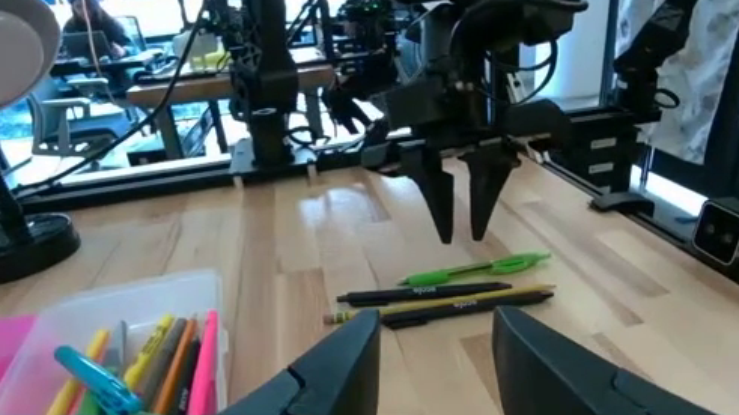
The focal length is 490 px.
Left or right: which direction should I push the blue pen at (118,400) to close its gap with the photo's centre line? right
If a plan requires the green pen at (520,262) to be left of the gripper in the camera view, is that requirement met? no
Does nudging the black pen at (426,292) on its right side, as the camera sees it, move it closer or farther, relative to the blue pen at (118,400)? closer
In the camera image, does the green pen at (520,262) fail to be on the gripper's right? no
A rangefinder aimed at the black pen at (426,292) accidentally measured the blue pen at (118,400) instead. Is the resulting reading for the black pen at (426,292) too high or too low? too low
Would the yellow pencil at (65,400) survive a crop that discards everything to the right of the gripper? yes
